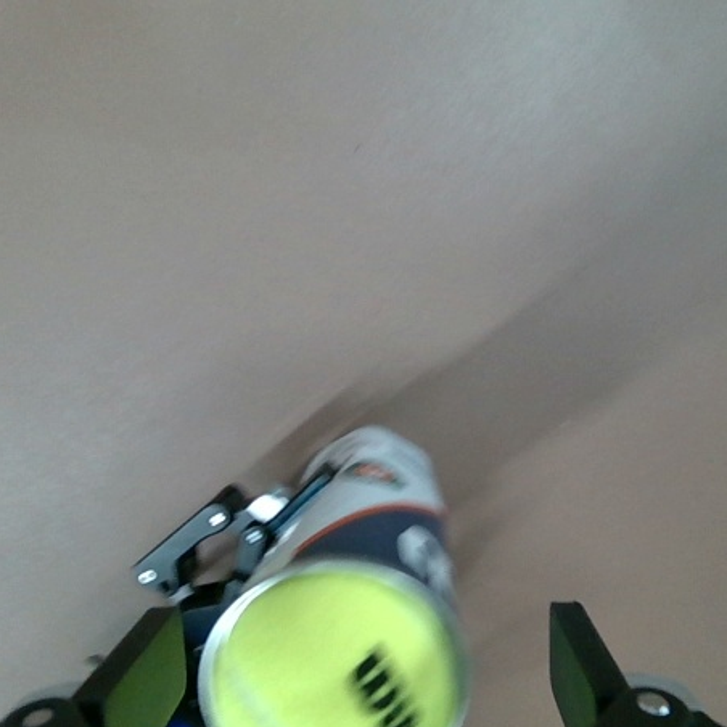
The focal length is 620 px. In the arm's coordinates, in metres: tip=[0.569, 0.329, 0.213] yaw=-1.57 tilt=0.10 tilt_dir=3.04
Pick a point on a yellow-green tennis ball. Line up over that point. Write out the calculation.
Yellow-green tennis ball: at (332, 674)
Where the gripper would land: (371, 583)
Error right in the image ≈ -0.012 m
Error up in the image ≈ -0.024 m
Image right, in the arm's axes = (cos(yaw), sin(yaw)) = (cos(-1.57), sin(-1.57)) = (0.001, -1.000)
Image up, in the arm's axes = (-sin(yaw), cos(yaw)) = (1.000, 0.001)
Move = error right × image right + error up × image up = -0.012 × (0.001, -1.000) + (-0.024) × (1.000, 0.001) = (-0.024, 0.012) m
Target = tip + move = (0.569, 0.329) + (-0.024, 0.012) = (0.545, 0.341) m
Distance to move = √((-0.024)² + 0.012²) = 0.027 m
Already lined up (within 0.02 m)? 0.027 ≥ 0.02, so no
